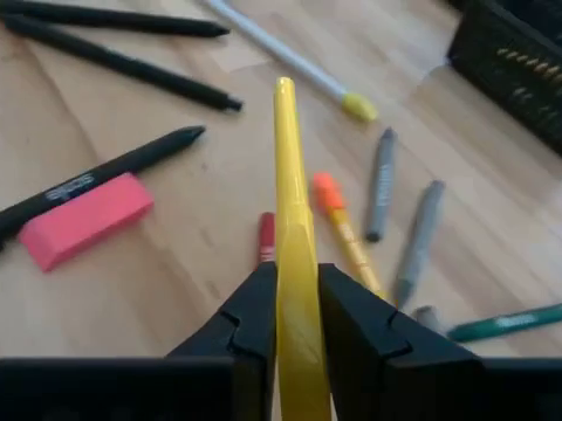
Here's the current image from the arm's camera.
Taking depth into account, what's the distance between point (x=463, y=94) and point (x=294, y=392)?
Roughly 291 millimetres
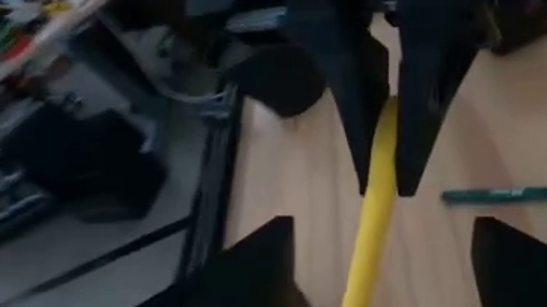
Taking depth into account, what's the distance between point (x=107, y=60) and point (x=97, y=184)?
Roughly 853 millimetres
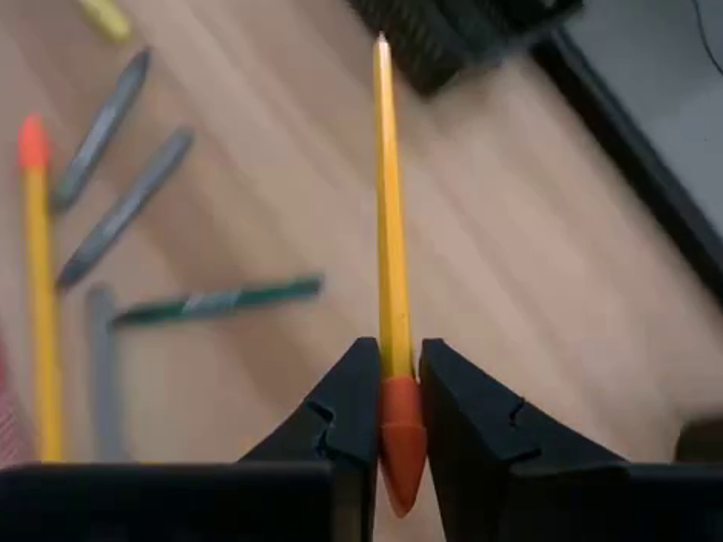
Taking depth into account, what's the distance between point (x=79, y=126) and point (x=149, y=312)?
Roughly 90 millimetres
